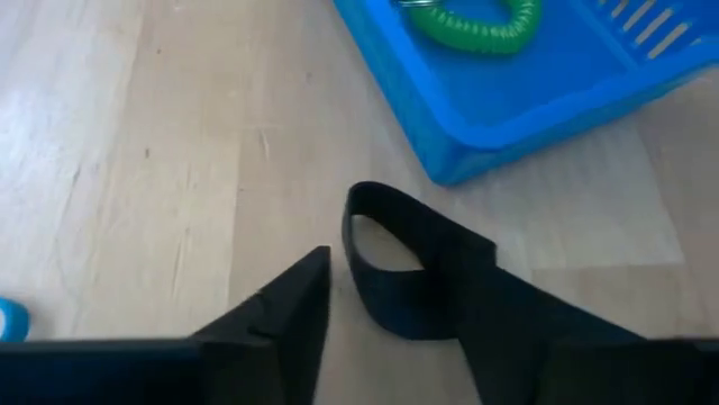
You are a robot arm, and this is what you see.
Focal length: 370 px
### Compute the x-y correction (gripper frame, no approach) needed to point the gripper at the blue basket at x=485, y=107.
31 millimeters right, then 42 millimeters up

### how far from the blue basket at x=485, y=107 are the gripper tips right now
59 millimeters

